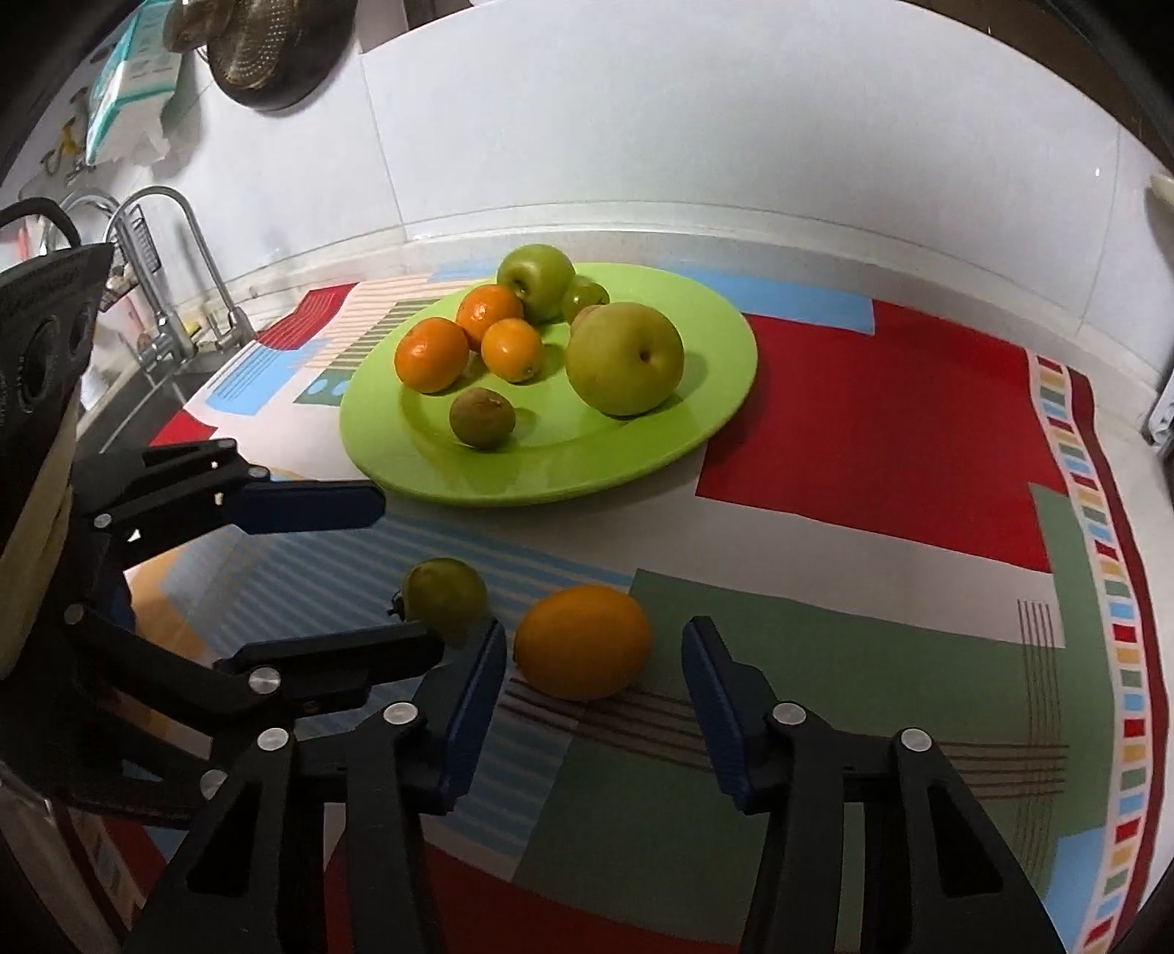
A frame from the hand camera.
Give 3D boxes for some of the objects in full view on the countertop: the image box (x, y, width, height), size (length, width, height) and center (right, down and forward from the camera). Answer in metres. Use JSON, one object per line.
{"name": "yellow-orange oval fruit", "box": [514, 586, 138, 116], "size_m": [0.036, 0.027, 0.028], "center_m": [-0.001, 0.049, 0.118]}

